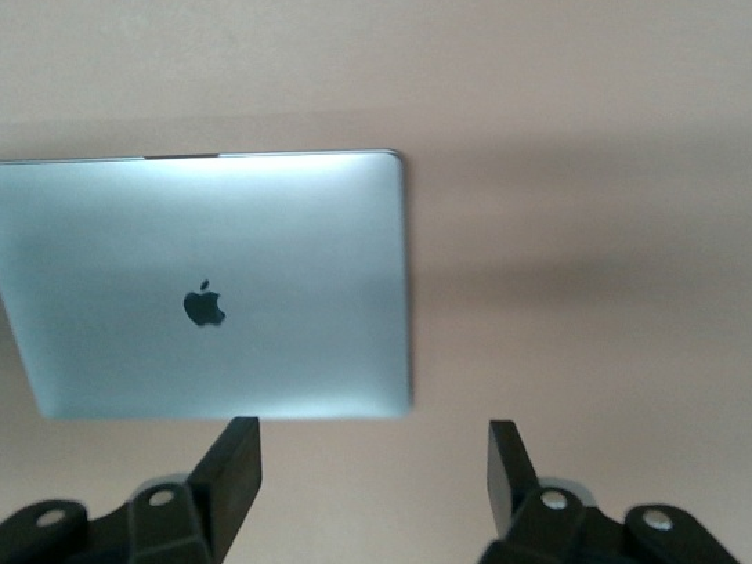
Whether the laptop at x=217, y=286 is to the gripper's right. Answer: nope
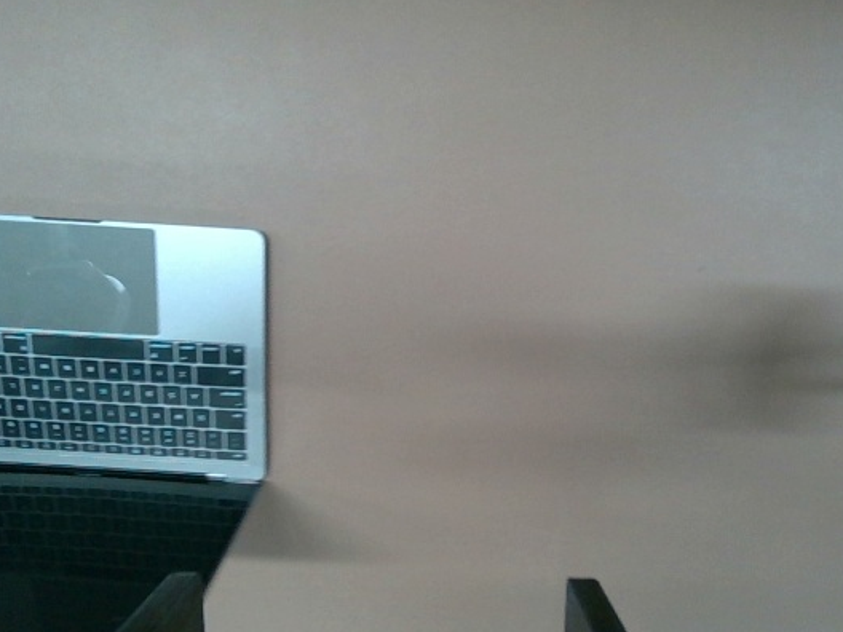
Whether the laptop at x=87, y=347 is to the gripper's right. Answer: nope
